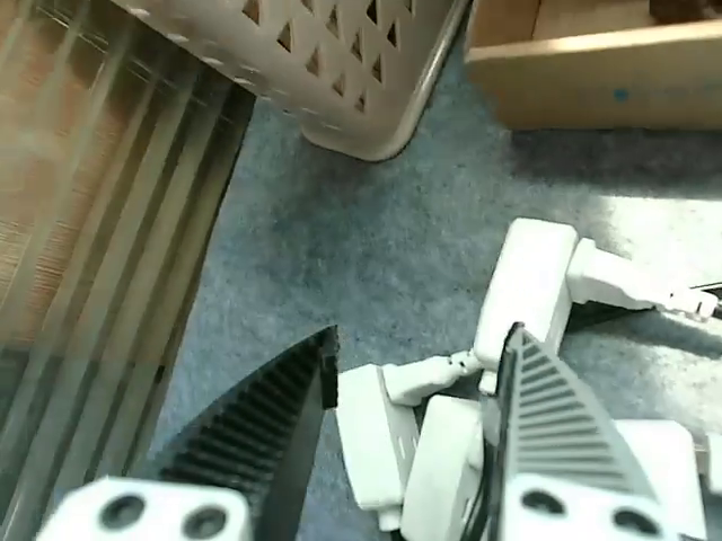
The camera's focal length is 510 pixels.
### I need to know which is nearer the camera, the point at (x=694, y=333) or the point at (x=463, y=97).
point at (x=694, y=333)

### Can you measure the slatted plastic basket at (x=340, y=68) to the point at (x=562, y=411)? [cm] No need to be exact. Number only.
15

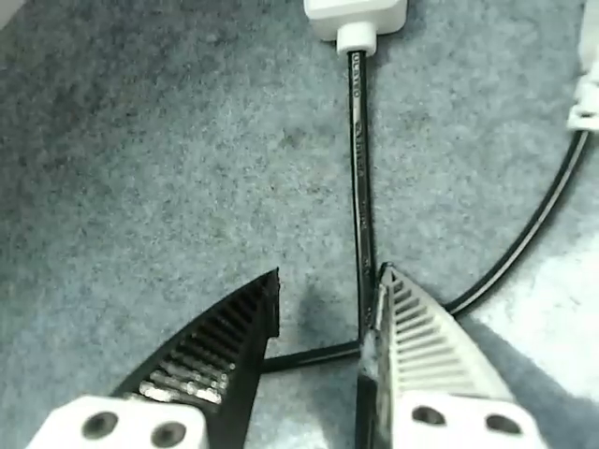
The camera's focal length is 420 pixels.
### I need to know which is nearer the camera, the point at (x=88, y=325) or the point at (x=481, y=214).
point at (x=481, y=214)

### Can you measure the point at (x=466, y=95) to the point at (x=88, y=325)? [cm] No need to be exact. Number only.
15

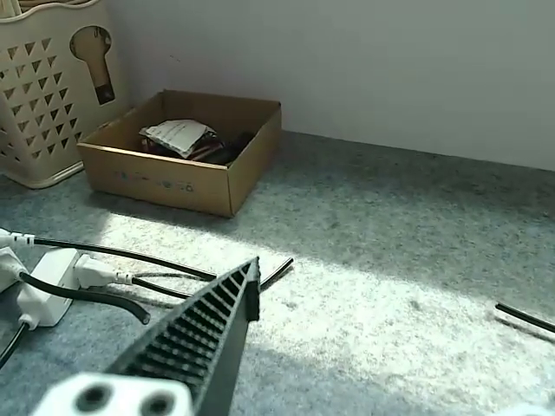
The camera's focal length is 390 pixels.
### I need to know which is nearer the camera, the plug at (x=94, y=274) or the cardboard box at (x=186, y=152).
plug

### Can you measure the beige basket at (x=48, y=94) to the point at (x=209, y=269)? [cm] No need to be exact. Number only.
24

